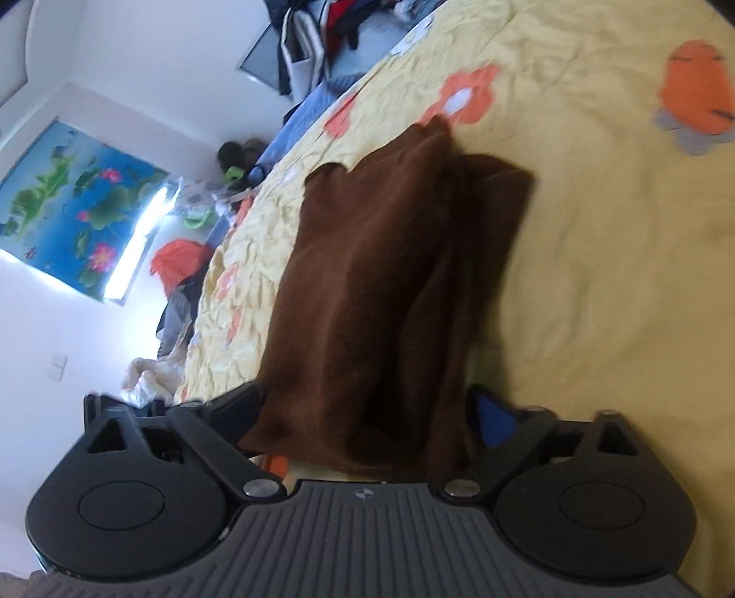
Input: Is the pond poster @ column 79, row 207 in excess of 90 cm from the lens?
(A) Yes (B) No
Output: A
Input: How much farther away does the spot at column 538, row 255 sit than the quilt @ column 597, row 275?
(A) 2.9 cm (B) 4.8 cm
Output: A
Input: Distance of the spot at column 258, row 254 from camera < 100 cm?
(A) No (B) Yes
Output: B
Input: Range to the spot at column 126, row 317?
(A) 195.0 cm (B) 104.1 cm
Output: A
